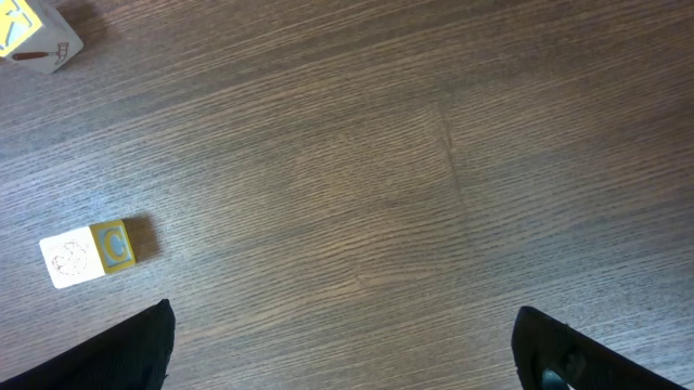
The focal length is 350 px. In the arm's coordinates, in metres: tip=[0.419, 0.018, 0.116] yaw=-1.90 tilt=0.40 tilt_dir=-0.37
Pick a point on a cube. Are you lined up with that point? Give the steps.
Cube: at (88, 252)
Going straight down, the gripper lands at: (340, 243)
Offset right in the image ≈ -0.140 m
Offset up in the image ≈ -0.001 m
Image right, in the arm's axes = (cos(yaw), sin(yaw)) = (cos(-1.90), sin(-1.90)) = (-0.323, -0.946)
Image up, in the arm's axes = (-sin(yaw), cos(yaw)) = (0.946, -0.323)
Move = offset right × image right + offset up × image up = -0.140 × (-0.323, -0.946) + (-0.001) × (0.946, -0.323) = (0.044, 0.133) m
New position = tip + move = (0.419, 0.018) + (0.044, 0.133) = (0.463, 0.151) m
Length of the move = √(0.044² + 0.133²) = 0.140 m
Lined up (within 0.02 m)? 0.140 ≥ 0.02, so no
